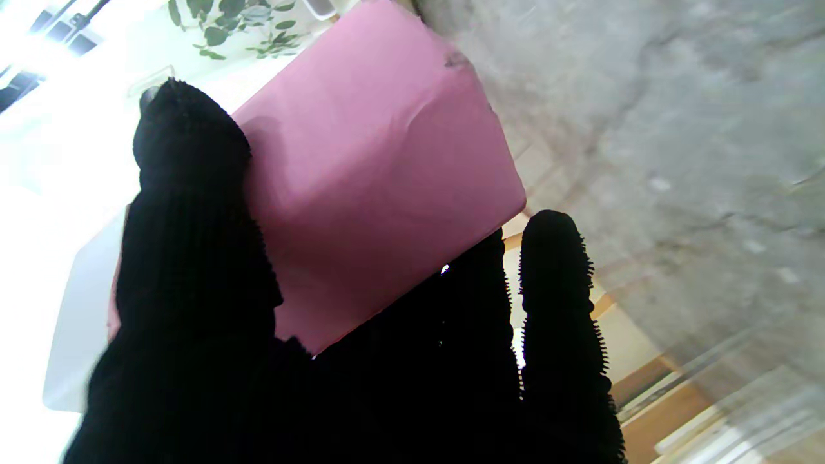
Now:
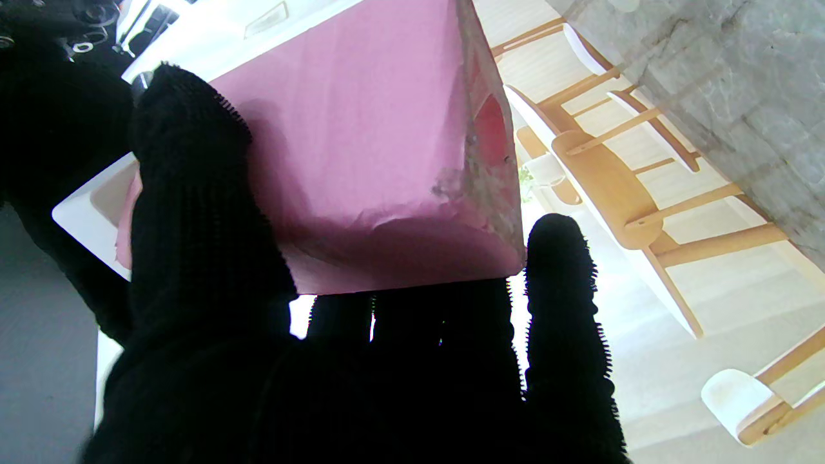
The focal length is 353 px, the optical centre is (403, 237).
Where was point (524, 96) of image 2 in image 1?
hidden
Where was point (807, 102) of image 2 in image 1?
[511, 141]
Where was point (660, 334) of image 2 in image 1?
hidden
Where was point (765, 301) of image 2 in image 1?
hidden
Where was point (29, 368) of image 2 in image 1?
out of view
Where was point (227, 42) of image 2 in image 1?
[108, 100]
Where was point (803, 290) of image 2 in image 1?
hidden
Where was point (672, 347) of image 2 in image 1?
hidden
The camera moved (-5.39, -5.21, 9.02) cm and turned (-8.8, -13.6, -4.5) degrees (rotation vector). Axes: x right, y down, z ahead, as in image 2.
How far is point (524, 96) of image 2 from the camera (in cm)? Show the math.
Match in image 1: hidden, so can't triangulate
Estimated depth ≈ 51.7 cm
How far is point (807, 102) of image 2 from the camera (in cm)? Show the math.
Match in image 1: (511, 141)
Lens distortion: too large to triangulate
Estimated depth ≈ 21.4 cm
